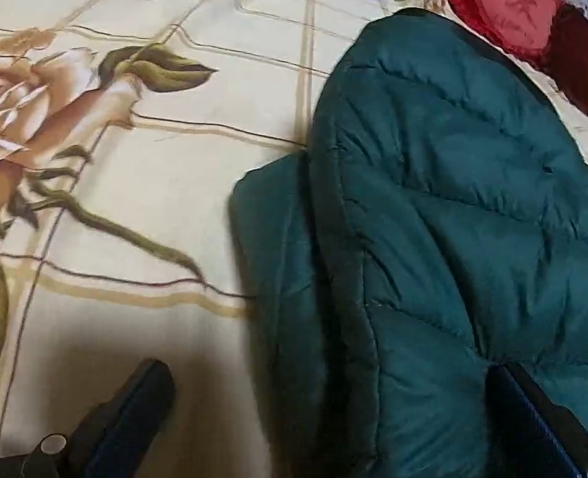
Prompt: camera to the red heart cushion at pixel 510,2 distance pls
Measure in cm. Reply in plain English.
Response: The depth of the red heart cushion at pixel 510,2 is 72.9 centimeters.

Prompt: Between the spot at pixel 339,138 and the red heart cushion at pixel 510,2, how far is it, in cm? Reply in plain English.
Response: The vector from the red heart cushion at pixel 510,2 to the spot at pixel 339,138 has a length of 98.4 centimeters.

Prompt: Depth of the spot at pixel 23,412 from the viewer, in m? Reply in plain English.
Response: Looking through the camera, the spot at pixel 23,412 is about 0.089 meters away.

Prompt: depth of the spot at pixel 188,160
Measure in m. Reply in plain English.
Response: The depth of the spot at pixel 188,160 is 0.174 meters.

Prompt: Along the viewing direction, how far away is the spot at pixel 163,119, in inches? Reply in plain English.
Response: The distance between the lens and the spot at pixel 163,119 is 7.3 inches.

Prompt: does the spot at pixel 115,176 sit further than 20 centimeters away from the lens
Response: no

